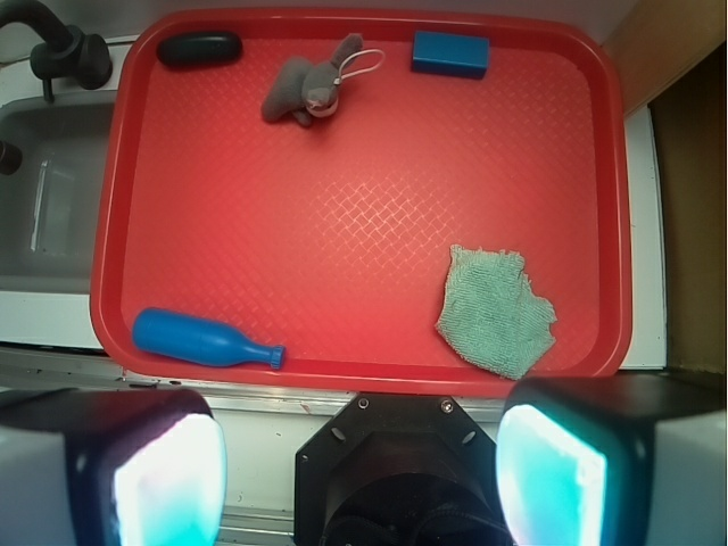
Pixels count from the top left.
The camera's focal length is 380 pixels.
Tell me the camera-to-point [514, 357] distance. About 29.7 centimeters.
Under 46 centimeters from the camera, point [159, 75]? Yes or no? Yes.
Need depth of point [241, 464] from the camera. About 31.0 centimeters.
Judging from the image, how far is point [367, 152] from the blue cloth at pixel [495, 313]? About 17.3 centimeters.
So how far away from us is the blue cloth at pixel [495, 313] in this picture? About 30.3 centimeters.
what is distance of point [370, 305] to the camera About 31.5 centimeters.
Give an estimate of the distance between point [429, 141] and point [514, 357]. About 19.6 centimeters.
